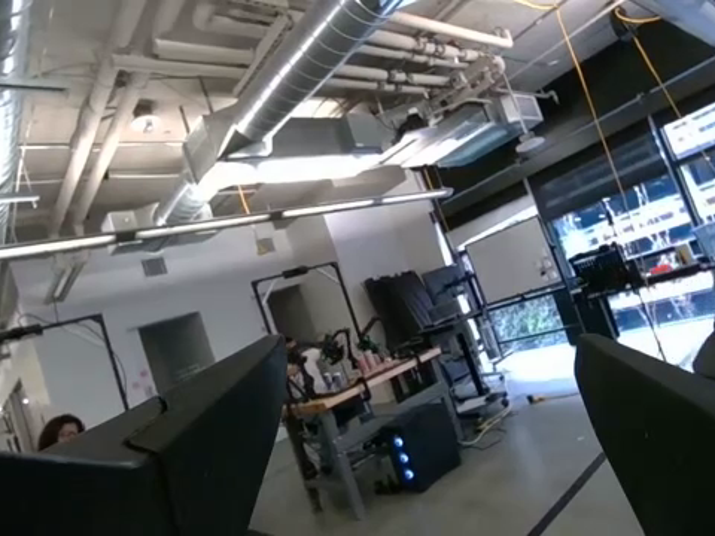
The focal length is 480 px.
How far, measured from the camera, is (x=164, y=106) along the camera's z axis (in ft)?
9.654

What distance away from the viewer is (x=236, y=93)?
299.3 centimetres

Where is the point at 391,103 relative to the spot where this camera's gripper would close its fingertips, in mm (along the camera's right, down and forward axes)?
(257, -1334, 3742)

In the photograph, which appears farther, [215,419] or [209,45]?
[209,45]

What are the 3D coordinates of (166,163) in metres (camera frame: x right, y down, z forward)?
(-1.381, -0.760, 3.575)

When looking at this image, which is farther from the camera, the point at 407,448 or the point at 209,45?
the point at 407,448

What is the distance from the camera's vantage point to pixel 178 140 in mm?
3346

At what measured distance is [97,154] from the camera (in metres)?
3.021

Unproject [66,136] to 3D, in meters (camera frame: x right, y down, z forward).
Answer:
(-1.673, -0.759, 2.864)

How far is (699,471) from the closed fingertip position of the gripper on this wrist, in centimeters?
5.4

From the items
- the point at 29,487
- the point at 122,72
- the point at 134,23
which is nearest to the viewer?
the point at 29,487

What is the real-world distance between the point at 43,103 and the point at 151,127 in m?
0.627

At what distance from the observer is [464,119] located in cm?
391.1

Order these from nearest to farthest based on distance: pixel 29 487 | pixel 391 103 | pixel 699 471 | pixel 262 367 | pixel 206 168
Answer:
1. pixel 29 487
2. pixel 699 471
3. pixel 262 367
4. pixel 206 168
5. pixel 391 103

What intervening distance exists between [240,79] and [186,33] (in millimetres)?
500

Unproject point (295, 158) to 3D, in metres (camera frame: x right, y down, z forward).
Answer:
(-0.396, -0.710, 3.166)

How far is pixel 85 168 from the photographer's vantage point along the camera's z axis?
3167 millimetres

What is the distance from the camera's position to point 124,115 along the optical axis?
2716 millimetres

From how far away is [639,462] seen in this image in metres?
0.080

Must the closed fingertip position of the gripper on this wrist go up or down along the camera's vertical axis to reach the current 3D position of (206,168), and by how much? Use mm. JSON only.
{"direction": "up", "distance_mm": 630}

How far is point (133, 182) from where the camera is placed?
12.069 ft

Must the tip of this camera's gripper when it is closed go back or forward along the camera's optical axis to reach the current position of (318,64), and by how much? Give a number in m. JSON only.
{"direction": "forward", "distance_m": 2.155}

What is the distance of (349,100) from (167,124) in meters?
1.288

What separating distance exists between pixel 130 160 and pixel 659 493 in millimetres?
3757

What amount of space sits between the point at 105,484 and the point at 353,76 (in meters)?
3.504

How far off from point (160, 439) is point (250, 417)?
24 millimetres

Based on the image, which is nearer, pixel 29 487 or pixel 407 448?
pixel 29 487
